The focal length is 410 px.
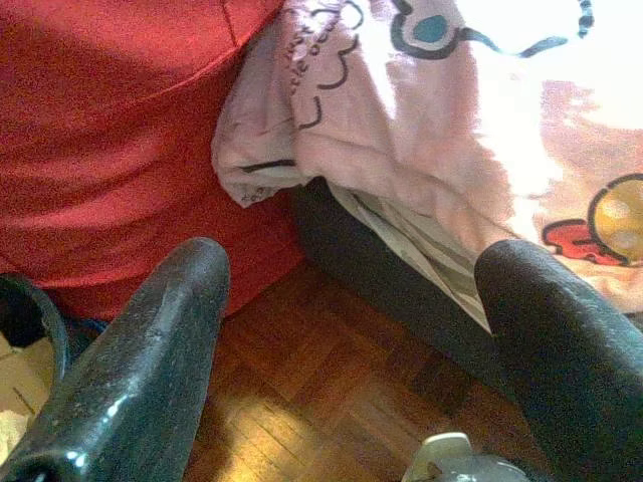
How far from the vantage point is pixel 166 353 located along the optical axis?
63mm

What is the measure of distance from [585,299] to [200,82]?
35.9 centimetres

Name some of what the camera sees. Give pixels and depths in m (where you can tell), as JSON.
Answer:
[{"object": "wooden floor", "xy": [302, 393], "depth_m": 0.594}, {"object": "red pillow", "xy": [112, 132], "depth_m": 0.330}, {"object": "dark bin", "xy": [25, 321]}]

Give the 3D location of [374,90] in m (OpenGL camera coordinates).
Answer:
(0.039, 0.112, -0.306)

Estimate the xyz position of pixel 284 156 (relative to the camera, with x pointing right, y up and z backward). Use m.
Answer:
(-0.040, 0.090, -0.436)

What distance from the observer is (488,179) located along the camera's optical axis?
0.859 feet

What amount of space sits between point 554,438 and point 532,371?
12mm

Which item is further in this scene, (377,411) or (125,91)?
(377,411)

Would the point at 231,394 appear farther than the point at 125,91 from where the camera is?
Yes

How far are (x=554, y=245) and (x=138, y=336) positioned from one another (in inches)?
10.57

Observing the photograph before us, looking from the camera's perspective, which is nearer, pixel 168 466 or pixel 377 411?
pixel 168 466

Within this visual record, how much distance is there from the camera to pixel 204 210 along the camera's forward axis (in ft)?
1.639

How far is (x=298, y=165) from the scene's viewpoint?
0.366 m

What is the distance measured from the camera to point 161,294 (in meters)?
0.072

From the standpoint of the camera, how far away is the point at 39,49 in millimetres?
226

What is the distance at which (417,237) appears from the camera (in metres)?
0.395

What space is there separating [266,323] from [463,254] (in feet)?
1.273

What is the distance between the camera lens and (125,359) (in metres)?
0.059
